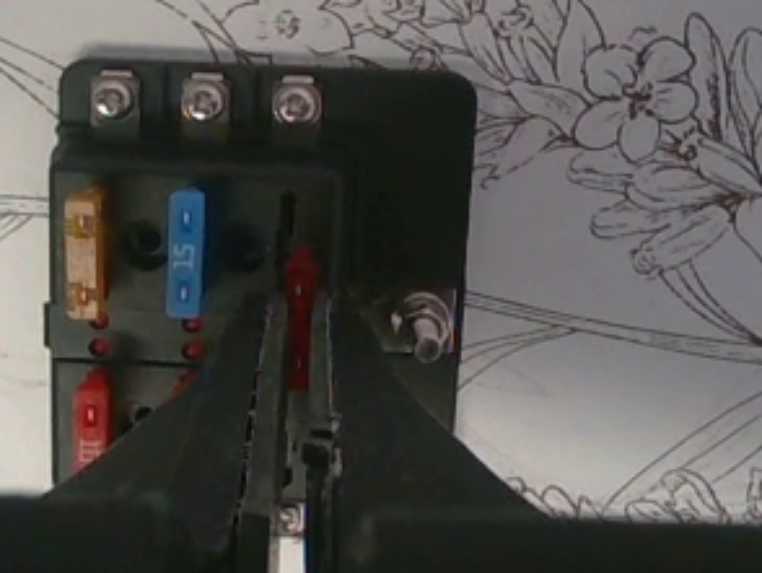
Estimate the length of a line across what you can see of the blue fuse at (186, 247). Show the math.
Real size ~ 2.0 cm
Edges: (186, 187), (186, 320)
Size in pixels = 320 - 187 = 133 px
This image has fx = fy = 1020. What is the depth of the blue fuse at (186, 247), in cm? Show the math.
Distance from the camera = focal length * real size / size in pixels = 1020 * 2.0 / 133 = 15.3 cm
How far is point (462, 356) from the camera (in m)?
0.18
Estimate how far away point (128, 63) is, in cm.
17.1
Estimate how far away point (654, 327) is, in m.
0.18
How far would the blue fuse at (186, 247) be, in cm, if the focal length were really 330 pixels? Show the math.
Distance from the camera = focal length * real size / size in pixels = 330 * 2.0 / 133 = 5.0 cm
